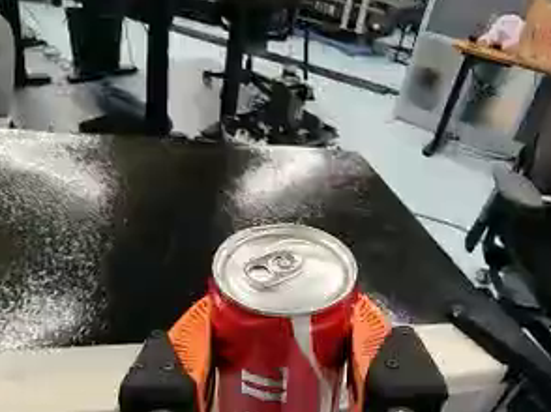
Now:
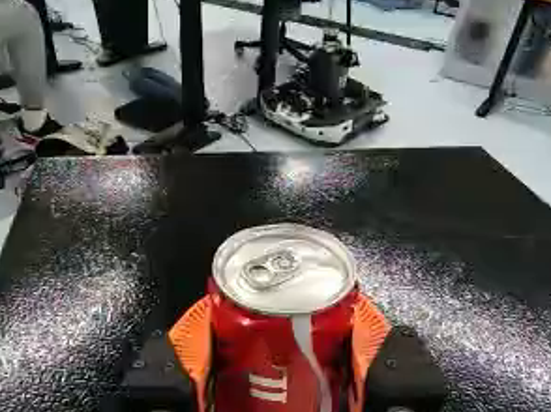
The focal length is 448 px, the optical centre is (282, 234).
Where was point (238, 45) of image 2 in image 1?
[206, 75]
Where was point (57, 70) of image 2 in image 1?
[25, 82]
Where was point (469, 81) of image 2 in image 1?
[418, 123]
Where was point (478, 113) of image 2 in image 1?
[425, 152]
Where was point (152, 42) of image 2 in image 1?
[123, 64]
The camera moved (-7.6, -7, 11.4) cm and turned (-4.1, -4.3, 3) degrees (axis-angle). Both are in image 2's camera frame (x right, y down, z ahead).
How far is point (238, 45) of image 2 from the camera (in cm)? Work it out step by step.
Match in image 1: (206, 75)
Lens distortion: small
Corrected for the turn = (206, 75) rotated by (4.1, 4.3, -3) degrees = (229, 43)
Parallax in x = 229 - 238 = -9 px, too small to triangulate
Depth by eye ≈ 342.7 cm
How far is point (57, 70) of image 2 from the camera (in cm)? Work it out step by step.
Match in image 1: (25, 82)
Lens distortion: small
Corrected for the turn = (25, 82) rotated by (4.1, 4.3, -3) degrees = (54, 65)
Parallax in y = 65 - 70 = -5 px, too small to triangulate
Depth by eye ≈ 273.3 cm
